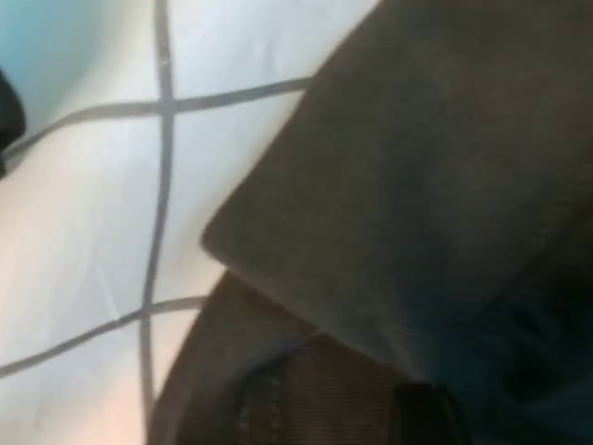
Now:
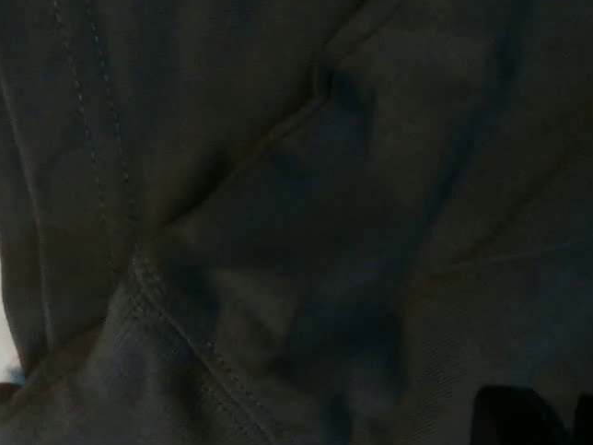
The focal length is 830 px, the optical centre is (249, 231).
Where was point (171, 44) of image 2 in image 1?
out of view
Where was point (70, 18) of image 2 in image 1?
out of view
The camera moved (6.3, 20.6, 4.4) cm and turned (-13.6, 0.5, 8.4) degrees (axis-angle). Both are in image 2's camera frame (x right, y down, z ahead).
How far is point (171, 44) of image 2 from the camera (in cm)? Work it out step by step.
In image 1: out of view, so can't triangulate
Depth by eye ≈ 17.3 cm
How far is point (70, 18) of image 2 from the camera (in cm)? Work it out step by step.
In image 1: out of view, so can't triangulate
Depth by eye ≈ 16.7 cm
